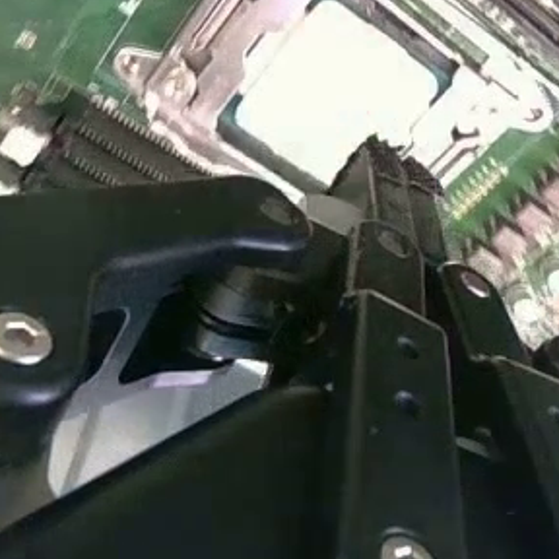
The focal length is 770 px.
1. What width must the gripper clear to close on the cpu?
0.037 m.
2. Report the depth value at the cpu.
0.199 m.
